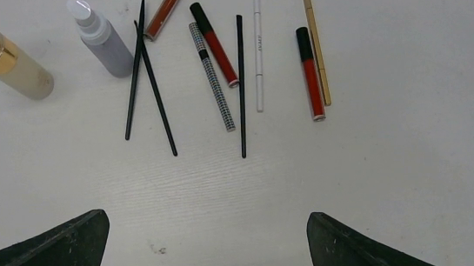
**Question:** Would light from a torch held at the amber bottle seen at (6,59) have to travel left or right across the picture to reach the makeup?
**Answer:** Right

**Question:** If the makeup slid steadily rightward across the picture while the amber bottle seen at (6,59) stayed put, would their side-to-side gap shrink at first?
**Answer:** No

